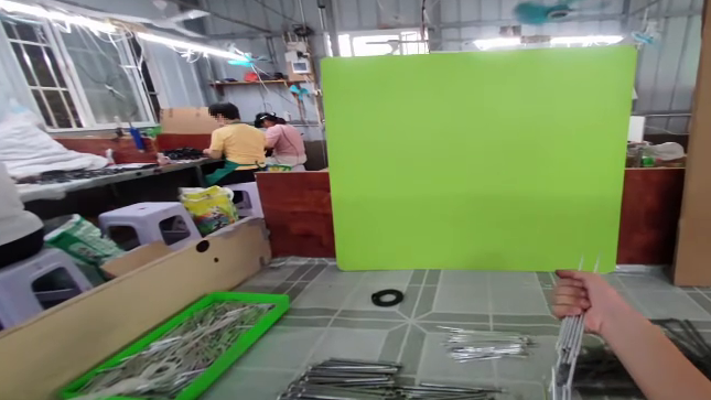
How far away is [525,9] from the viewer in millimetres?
1051

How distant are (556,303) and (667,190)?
0.519 metres

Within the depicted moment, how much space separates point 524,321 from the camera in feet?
1.822

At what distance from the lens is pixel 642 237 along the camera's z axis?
0.647 meters

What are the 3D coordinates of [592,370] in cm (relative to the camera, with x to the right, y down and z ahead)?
(31.5, 30.7, 41.8)

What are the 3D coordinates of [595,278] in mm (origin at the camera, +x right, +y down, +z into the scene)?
(289, 129, 371)

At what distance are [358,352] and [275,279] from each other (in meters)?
0.357

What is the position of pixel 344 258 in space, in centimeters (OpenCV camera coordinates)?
(-1.7, 17.8, 83.6)

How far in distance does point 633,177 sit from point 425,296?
20.97 inches

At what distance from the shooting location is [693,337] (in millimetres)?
441

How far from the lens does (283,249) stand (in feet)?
3.125

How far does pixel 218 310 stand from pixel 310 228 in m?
0.273

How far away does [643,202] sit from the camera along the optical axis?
0.607 meters

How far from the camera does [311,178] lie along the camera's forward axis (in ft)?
2.682

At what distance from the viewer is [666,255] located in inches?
26.27

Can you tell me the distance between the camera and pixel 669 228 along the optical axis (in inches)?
25.32
